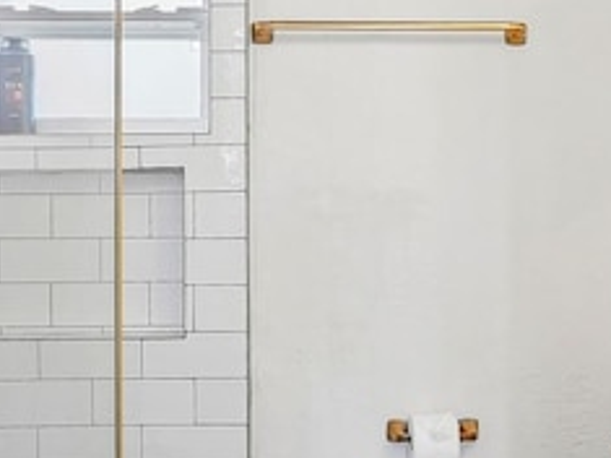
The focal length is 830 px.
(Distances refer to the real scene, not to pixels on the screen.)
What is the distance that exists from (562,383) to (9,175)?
1273 mm

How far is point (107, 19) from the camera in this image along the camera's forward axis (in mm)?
1673

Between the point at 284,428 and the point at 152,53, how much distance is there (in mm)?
923

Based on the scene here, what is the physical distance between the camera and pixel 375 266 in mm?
1904

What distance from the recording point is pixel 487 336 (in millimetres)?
1896

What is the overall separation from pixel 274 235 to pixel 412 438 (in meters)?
0.55

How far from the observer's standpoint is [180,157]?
74.9 inches

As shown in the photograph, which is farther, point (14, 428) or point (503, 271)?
point (503, 271)

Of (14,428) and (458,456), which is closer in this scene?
(14,428)

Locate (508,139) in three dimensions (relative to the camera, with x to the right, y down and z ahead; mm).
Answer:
(471, -207, 1892)

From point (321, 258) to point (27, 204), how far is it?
65 cm

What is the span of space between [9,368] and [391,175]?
0.90 m

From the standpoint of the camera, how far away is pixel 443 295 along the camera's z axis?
6.23ft

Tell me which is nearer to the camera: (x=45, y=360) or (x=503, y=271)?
(x=45, y=360)

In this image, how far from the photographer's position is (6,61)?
1572 mm

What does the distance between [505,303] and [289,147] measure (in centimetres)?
61

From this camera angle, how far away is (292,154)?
191 cm

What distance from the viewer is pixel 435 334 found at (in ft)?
6.23

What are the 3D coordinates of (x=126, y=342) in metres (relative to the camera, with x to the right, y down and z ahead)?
(-0.40, 0.26, 1.90)

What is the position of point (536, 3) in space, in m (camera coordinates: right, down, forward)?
(0.54, -0.52, 1.89)

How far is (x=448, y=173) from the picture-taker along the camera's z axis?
1.90 meters
